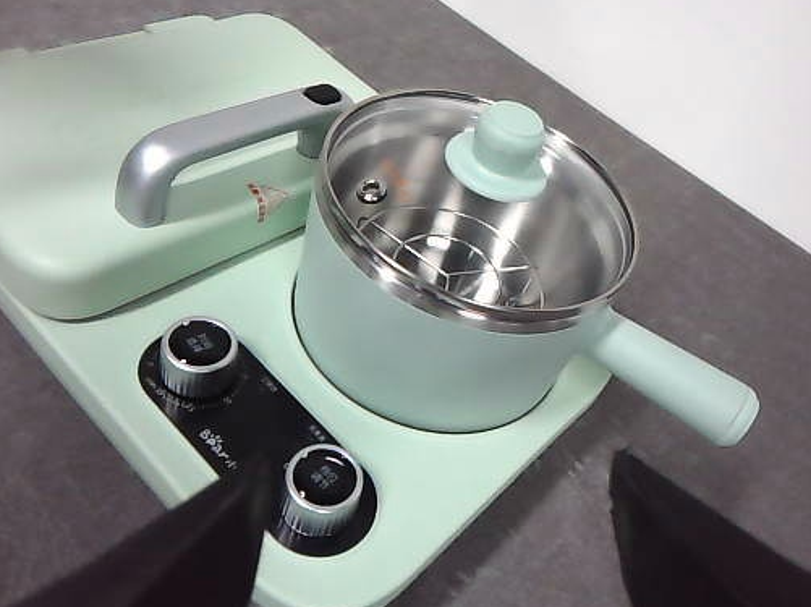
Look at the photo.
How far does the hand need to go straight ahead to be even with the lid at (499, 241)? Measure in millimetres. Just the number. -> 265
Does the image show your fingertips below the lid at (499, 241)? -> yes
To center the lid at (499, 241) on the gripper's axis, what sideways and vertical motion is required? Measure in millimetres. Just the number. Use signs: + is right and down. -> (32, 37)
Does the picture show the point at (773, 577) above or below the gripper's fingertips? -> below
